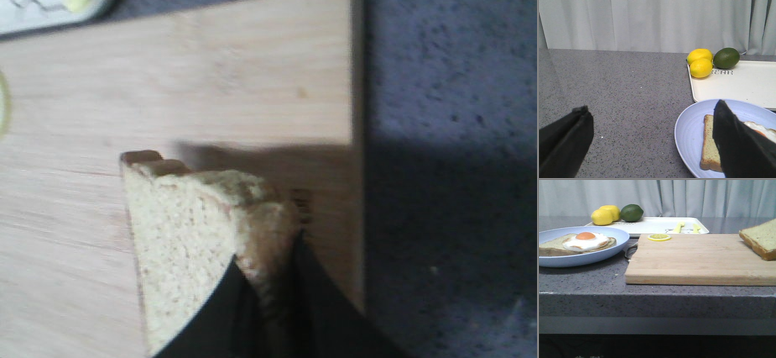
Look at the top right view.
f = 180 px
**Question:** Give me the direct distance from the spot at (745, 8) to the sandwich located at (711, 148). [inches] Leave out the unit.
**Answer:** 21.2

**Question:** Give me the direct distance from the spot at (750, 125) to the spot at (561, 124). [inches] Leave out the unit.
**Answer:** 13.3

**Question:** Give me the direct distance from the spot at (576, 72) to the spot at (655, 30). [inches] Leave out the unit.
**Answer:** 12.8

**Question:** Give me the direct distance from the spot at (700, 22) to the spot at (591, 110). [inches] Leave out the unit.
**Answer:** 19.6

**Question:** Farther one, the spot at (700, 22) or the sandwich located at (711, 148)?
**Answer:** spot at (700, 22)

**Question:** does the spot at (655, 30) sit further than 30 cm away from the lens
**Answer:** yep

